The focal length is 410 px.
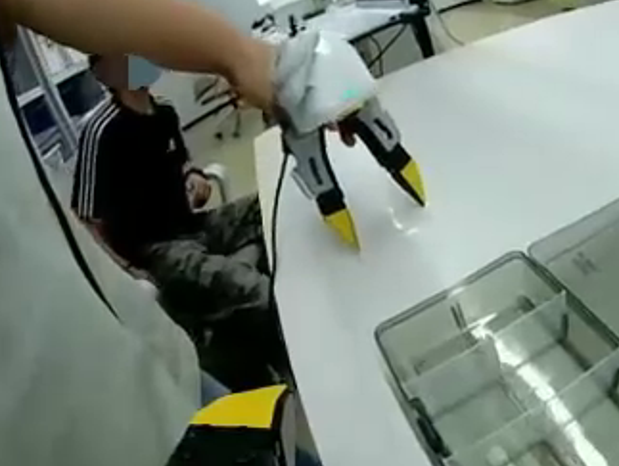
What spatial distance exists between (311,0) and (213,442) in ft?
9.94

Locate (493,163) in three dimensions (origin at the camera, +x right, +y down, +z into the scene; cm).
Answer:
(20.0, -7.7, 40.9)

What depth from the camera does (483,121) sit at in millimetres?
489

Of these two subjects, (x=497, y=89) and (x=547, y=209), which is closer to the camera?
(x=547, y=209)

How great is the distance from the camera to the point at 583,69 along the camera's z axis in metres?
0.49

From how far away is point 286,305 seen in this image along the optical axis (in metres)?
0.39

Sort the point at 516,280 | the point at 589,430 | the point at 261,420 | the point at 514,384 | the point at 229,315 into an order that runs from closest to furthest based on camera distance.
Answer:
the point at 261,420 < the point at 589,430 < the point at 514,384 < the point at 516,280 < the point at 229,315

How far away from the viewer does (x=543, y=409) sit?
0.561 feet

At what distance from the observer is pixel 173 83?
4117 millimetres

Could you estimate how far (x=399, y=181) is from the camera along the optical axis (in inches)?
15.36

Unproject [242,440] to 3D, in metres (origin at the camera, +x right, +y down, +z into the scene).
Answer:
(-0.020, 0.049, 0.090)

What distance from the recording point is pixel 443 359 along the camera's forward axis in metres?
0.27

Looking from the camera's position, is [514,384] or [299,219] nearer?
[514,384]

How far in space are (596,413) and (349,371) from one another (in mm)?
181

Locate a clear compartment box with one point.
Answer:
[570,363]

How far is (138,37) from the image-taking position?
32.8 centimetres

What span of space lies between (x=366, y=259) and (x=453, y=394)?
17.6 cm

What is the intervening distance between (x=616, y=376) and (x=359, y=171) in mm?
403
